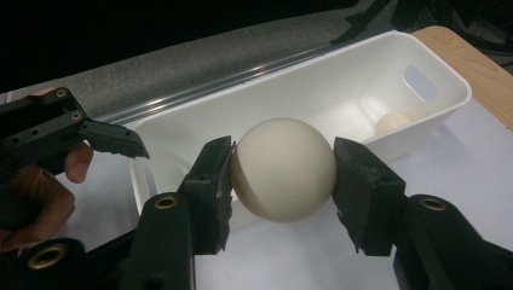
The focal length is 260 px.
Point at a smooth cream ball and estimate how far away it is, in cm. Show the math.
Position in the image: (283, 167)
Endpoints: (231, 170), (335, 170)
Span in the image = 335 − 231 = 104 px
Actual span ≈ 3.7 cm
Depth = focal length × actual span ÷ span in the image = 260 × 3.7 ÷ 104 = 9.2 cm
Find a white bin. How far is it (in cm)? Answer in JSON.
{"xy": [384, 75], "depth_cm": 29.3}
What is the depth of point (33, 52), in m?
1.060
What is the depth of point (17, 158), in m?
0.158
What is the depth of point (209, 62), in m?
1.393
